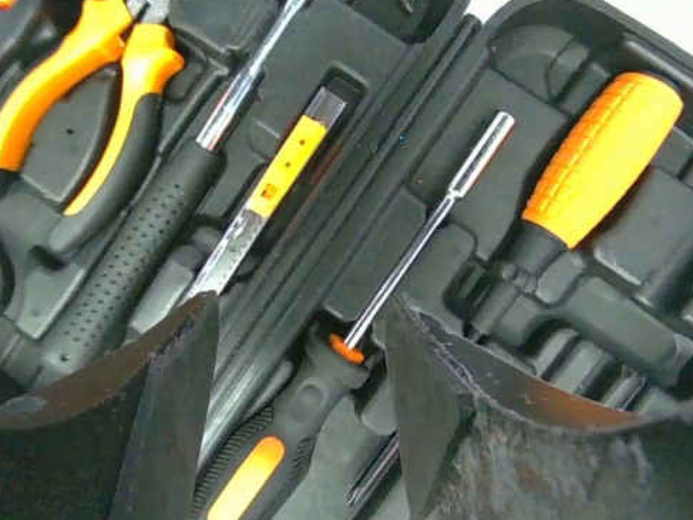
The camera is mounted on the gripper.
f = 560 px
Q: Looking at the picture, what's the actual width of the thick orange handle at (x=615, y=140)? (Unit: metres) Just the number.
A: 0.026
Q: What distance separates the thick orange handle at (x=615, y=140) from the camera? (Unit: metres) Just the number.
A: 0.185
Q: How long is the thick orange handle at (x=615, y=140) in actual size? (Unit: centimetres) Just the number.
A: 6.1
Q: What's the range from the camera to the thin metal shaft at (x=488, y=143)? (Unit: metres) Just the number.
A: 0.194
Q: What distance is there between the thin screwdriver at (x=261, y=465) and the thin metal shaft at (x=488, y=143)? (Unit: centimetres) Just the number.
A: 13.8
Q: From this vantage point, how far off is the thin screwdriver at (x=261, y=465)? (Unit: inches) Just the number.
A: 7.7
